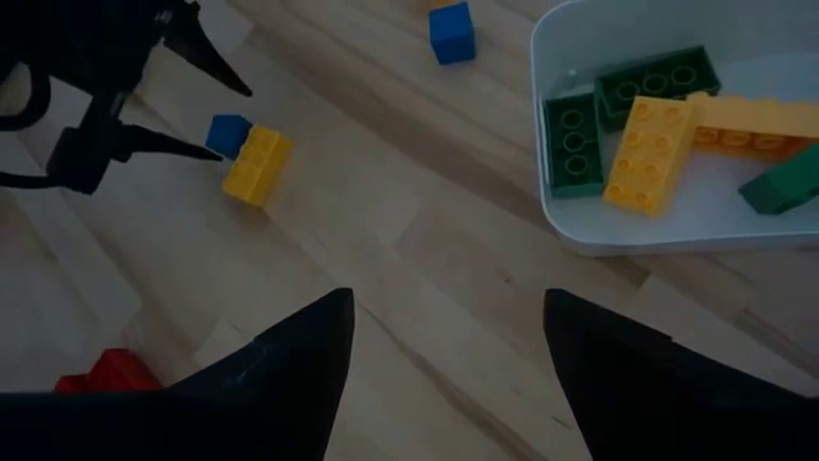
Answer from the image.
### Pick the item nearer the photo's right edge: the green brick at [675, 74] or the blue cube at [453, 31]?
the green brick

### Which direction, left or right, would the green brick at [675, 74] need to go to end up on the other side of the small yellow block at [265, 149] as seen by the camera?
left

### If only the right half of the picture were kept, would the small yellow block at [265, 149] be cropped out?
yes

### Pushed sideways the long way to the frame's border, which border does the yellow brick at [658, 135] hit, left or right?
left

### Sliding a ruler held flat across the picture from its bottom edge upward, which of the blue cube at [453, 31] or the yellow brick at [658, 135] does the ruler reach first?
the yellow brick

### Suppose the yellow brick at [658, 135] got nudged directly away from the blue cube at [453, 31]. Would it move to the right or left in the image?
right

